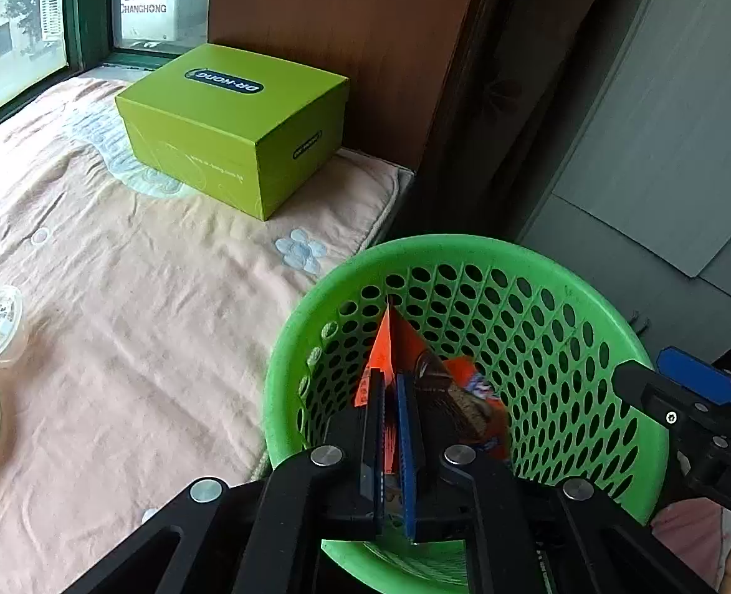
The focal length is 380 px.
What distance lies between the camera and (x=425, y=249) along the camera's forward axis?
0.297 metres

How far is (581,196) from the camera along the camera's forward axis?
574mm

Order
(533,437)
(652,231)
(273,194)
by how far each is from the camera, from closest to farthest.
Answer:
(273,194)
(533,437)
(652,231)

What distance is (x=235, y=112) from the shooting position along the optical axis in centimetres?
28.2

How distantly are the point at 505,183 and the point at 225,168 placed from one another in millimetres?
614

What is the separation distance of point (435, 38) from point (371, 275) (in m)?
0.237

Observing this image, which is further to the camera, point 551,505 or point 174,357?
point 174,357

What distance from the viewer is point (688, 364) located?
0.535 feet

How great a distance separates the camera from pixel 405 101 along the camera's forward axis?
36.1 centimetres

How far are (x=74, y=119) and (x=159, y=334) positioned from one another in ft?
1.482

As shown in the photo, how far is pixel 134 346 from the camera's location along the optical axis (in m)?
0.242

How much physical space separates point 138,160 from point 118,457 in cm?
33.3

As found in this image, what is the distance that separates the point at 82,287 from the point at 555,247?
2.418 feet

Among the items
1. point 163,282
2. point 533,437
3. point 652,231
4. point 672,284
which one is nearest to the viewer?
point 163,282

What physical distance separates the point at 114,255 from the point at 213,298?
113 mm

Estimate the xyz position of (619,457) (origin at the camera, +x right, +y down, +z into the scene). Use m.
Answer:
(0.187, 0.122, 0.222)

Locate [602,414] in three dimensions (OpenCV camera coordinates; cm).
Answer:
(19.4, 9.9, 26.2)

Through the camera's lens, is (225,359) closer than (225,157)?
Yes

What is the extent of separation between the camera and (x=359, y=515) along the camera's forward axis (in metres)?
0.067

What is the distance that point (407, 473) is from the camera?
0.253 ft

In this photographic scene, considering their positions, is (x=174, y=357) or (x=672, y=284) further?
(x=672, y=284)

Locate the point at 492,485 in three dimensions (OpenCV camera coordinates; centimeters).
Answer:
(2.5, 3.8, 6.8)

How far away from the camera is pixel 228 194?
32.8 cm
